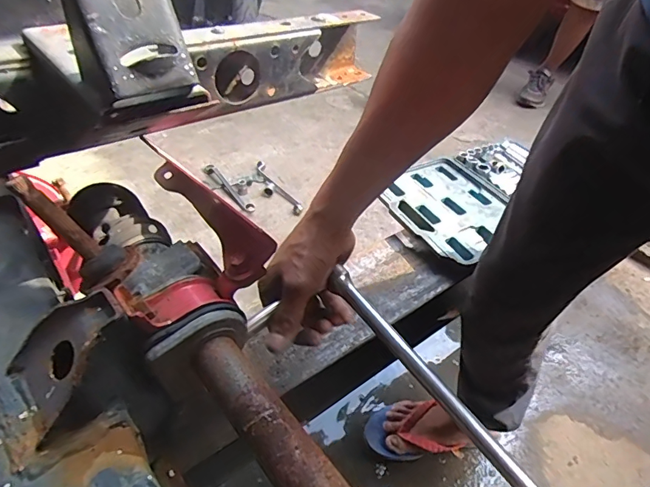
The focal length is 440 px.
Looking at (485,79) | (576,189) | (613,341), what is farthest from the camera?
(613,341)

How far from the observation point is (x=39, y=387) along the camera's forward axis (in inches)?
11.79

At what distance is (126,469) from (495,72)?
383 millimetres

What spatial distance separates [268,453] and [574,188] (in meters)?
0.387

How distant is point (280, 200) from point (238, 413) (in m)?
0.971

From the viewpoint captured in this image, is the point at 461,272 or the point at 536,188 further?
the point at 461,272

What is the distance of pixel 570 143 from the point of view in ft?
1.420

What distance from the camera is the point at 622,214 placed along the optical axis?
0.436 meters

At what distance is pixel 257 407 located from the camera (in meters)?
0.293

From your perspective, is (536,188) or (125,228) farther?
(536,188)

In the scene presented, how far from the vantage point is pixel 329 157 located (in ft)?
4.668

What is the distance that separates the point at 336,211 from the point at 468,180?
0.450 metres

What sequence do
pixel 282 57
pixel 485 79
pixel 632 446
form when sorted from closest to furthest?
1. pixel 485 79
2. pixel 282 57
3. pixel 632 446

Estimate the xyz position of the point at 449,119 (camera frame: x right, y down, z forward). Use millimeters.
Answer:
(107, -106, 372)

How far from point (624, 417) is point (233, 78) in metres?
0.973

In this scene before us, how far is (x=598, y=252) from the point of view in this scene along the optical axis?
462mm

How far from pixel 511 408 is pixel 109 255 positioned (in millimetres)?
643

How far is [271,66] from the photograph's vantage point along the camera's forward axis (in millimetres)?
529

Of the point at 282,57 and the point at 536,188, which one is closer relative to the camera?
the point at 536,188

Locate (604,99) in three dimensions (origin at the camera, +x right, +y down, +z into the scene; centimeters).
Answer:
(26.8, -13.9, 41.1)

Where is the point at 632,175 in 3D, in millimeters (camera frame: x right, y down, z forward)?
(296, -65, 412)

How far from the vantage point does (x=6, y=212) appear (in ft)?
1.319

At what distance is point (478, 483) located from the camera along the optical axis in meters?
0.791
